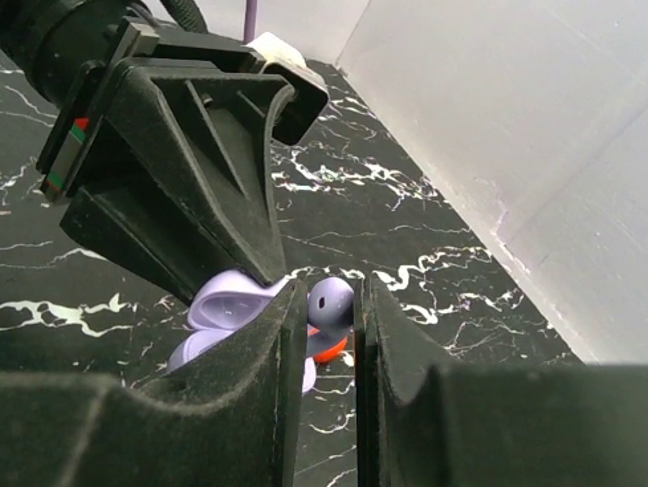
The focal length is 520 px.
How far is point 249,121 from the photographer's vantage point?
22.2 centimetres

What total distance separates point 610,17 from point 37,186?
557 mm

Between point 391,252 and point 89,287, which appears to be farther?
point 391,252

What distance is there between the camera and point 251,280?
0.171m

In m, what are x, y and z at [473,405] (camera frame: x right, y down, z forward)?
(0.009, 0.010, 0.032)

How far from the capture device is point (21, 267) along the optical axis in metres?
0.294

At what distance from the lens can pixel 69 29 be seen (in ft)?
0.675

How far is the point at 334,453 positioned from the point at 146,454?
11.34 inches

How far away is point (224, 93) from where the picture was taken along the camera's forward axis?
0.212 meters

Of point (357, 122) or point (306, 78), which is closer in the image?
point (306, 78)

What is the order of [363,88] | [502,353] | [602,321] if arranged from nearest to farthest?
1. [502,353]
2. [602,321]
3. [363,88]

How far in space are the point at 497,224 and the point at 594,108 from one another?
0.171 meters

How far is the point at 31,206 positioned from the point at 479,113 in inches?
19.96

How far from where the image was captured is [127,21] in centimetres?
17.1

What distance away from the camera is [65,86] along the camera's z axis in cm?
21.0

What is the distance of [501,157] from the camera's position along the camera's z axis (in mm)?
620

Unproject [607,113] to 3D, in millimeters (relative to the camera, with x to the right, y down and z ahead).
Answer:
(303, -138, 530)

